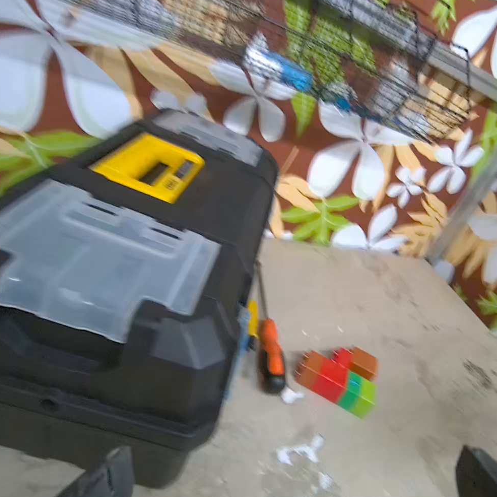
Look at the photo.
the screwdriver from gripper fingertips (metres): 0.333
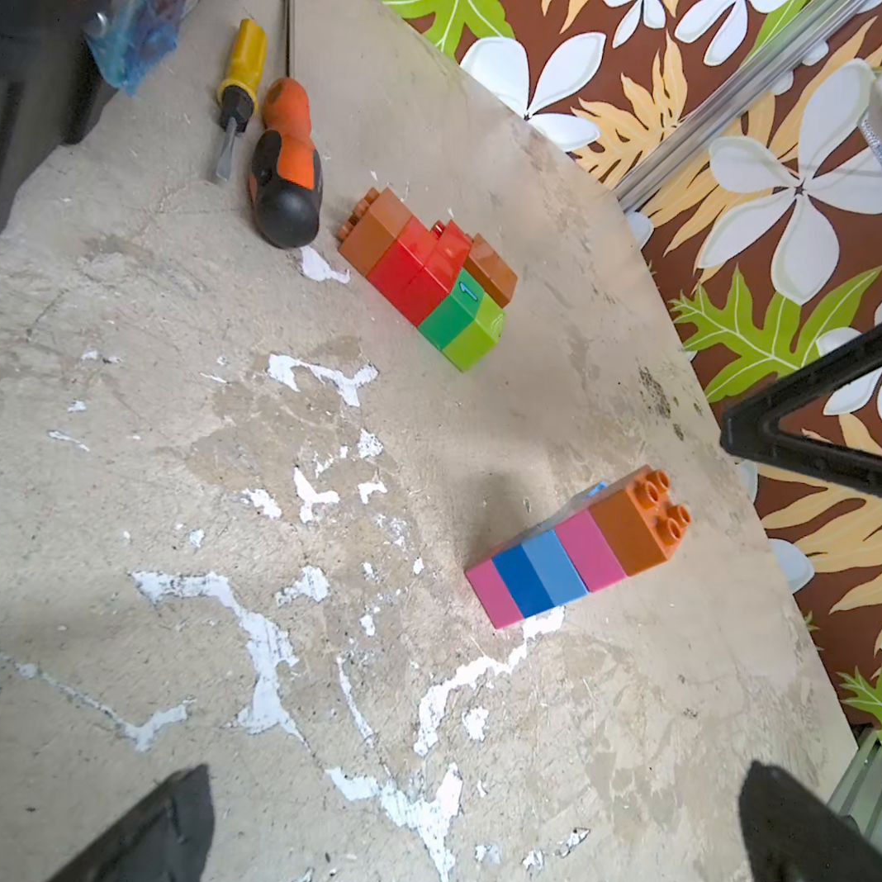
the orange brick at 641,521 from gripper fingertips (metres): 0.142
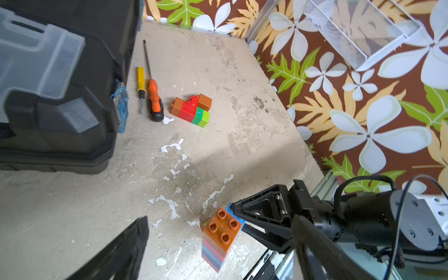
the screwdriver at 140,71 from gripper fingertips (metres): 0.413
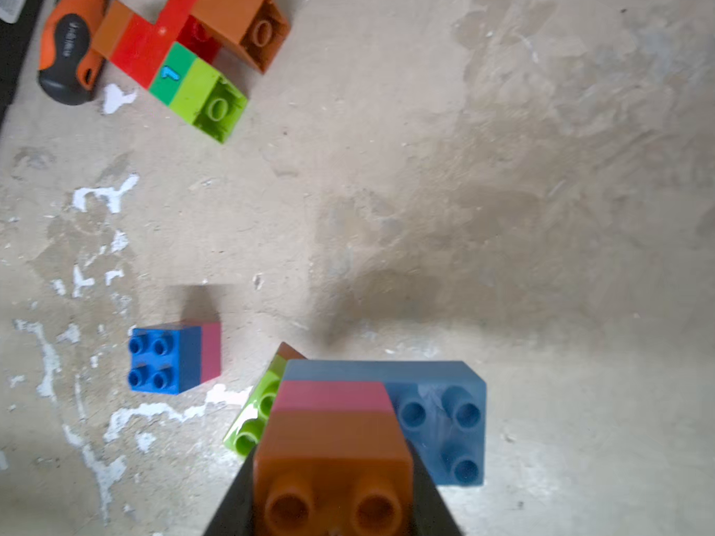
the orange lego brick at 236,10 from gripper fingertips (metres): 0.207
